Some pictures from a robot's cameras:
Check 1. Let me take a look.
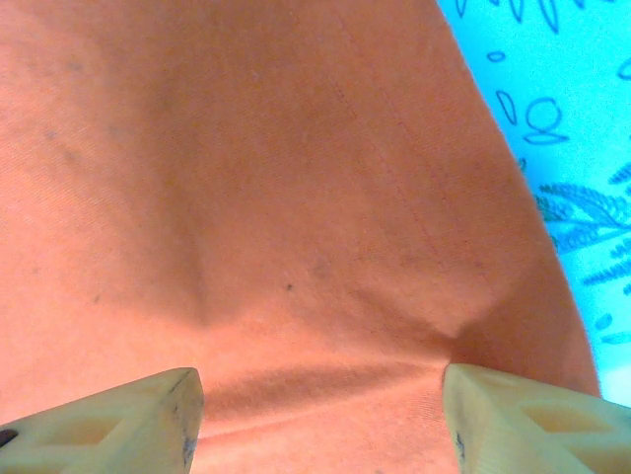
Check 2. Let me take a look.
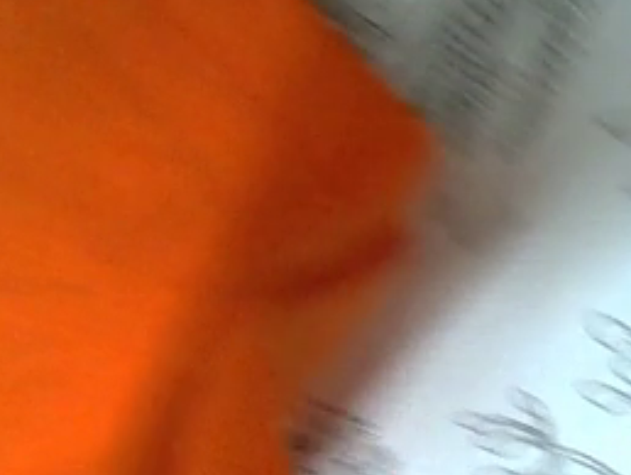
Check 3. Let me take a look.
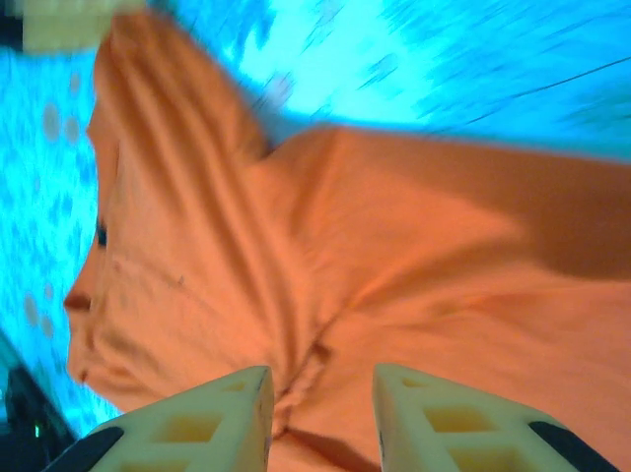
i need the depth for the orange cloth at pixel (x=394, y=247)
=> 0.167 m
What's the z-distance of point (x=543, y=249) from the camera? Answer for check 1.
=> 0.080 m
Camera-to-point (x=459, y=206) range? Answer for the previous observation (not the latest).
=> 0.123 m
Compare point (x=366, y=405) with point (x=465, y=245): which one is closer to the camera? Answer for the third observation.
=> Point (x=465, y=245)
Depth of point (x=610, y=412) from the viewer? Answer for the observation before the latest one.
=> 0.126 m
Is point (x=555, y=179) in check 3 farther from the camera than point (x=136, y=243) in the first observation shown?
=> Yes
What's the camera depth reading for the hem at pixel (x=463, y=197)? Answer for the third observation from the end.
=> 0.079 m
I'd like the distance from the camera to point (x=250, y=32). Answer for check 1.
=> 0.074 m
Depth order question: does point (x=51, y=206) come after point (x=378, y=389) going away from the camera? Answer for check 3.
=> Yes
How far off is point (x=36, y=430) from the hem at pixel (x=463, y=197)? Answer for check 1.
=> 0.088 m
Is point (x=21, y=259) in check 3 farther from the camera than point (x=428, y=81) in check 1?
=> Yes
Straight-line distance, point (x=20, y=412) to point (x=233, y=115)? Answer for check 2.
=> 0.066 m
